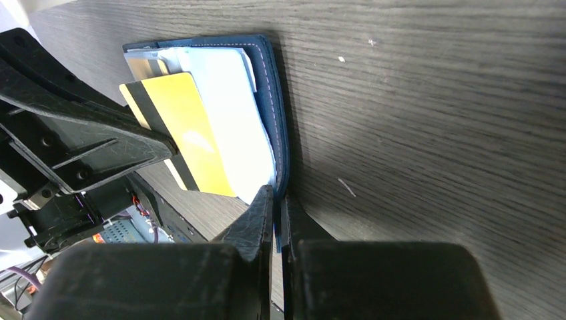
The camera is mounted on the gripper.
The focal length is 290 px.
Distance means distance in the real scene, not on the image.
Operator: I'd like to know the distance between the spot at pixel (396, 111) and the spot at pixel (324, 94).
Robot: about 1.1 inches
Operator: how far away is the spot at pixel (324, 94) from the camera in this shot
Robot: about 4.0 inches
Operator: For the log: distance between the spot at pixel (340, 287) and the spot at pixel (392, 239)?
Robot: about 3.6 inches
